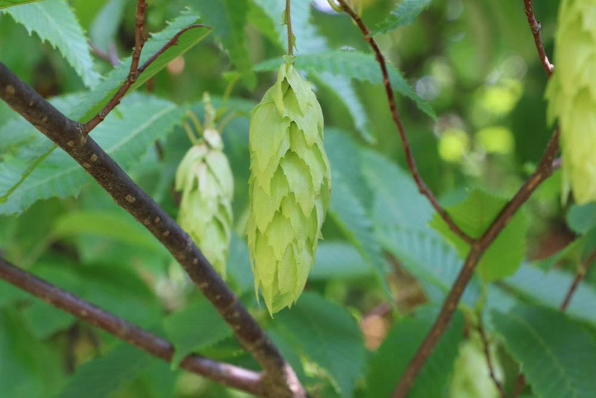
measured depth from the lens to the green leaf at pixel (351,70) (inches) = 9
